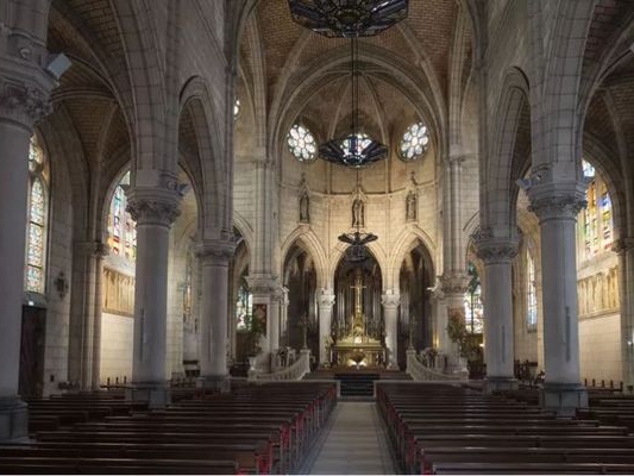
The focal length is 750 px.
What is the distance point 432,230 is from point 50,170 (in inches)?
947

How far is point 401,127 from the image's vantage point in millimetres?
47268

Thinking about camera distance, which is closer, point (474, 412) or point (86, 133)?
point (474, 412)

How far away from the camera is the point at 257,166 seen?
39.3 metres

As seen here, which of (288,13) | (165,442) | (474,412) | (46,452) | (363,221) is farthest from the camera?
(363,221)

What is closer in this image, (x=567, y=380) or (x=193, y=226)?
(x=567, y=380)

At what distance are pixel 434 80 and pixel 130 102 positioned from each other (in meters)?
23.3

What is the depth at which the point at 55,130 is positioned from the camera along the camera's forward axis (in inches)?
1027

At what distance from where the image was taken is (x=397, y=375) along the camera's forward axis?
3825cm

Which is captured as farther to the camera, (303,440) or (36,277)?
(36,277)

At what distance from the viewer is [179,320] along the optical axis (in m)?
39.3

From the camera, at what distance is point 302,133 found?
1861 inches

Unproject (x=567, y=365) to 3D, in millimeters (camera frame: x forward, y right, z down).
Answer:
(16718, 5584, 2845)

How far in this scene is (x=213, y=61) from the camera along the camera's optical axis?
81.1 feet

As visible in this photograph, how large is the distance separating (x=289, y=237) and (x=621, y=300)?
71.4ft

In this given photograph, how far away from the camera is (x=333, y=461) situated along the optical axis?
1355 cm

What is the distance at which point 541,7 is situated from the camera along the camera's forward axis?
1808 cm

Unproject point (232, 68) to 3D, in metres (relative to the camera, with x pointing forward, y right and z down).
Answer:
(27.14, -3.04, -6.10)

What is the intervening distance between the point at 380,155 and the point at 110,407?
65.1 ft

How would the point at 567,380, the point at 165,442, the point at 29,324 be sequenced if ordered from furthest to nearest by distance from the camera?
1. the point at 29,324
2. the point at 567,380
3. the point at 165,442

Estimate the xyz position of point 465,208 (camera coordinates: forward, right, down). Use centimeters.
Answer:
(3834, 758, -149)

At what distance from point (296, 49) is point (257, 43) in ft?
8.23

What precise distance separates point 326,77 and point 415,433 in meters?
35.2
